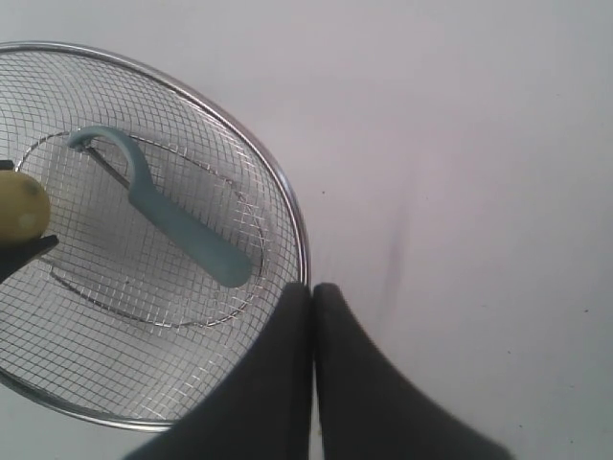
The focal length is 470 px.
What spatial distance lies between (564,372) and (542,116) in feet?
0.462

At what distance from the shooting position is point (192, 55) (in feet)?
1.041

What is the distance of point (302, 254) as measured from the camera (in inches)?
9.46

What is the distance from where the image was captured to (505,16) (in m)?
0.266

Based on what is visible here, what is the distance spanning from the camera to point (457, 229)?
0.902ft

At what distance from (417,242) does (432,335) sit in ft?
0.182

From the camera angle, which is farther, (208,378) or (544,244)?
(208,378)

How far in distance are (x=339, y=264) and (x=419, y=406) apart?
22.6 cm

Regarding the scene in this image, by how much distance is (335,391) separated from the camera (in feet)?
0.239

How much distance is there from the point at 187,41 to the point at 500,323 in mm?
264

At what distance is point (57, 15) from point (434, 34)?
26.6 cm

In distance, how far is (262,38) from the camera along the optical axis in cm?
30.4

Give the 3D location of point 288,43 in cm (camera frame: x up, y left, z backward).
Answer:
(10.5, 1.0, -30.0)

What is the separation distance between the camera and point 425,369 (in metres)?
0.281

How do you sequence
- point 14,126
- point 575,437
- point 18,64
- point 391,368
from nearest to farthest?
point 391,368 → point 575,437 → point 18,64 → point 14,126

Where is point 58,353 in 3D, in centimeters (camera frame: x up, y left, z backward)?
(-10.0, 17.1, -33.0)

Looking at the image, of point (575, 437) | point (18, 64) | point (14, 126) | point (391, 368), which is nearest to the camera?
point (391, 368)

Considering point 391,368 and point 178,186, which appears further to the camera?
point 178,186

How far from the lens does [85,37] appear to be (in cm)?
33.9

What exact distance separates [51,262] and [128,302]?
6.9 cm

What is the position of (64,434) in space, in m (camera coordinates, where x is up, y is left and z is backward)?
(-0.165, 0.176, -0.348)

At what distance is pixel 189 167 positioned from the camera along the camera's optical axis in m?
0.318

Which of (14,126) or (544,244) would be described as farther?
(14,126)
